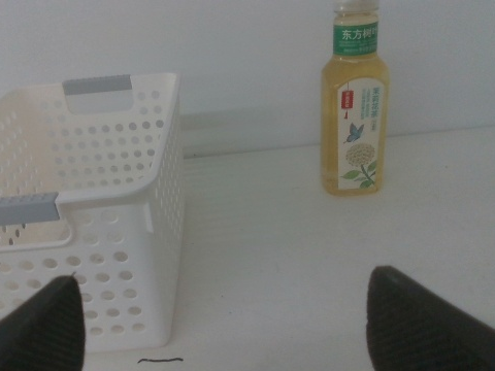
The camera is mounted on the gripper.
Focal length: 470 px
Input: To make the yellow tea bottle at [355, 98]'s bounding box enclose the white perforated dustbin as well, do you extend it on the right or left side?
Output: Left
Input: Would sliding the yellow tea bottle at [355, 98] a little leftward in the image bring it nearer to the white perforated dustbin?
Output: Yes
